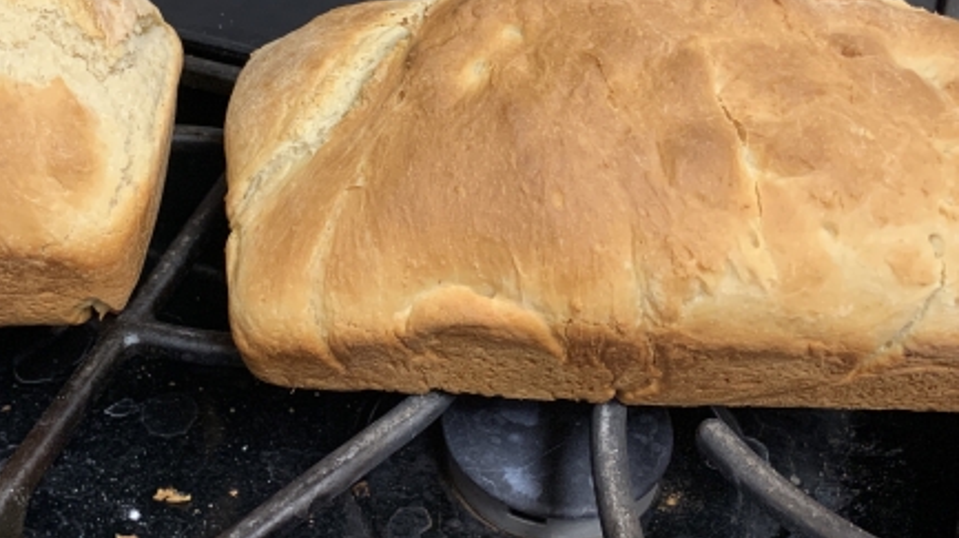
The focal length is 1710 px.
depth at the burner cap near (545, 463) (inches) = 19.9
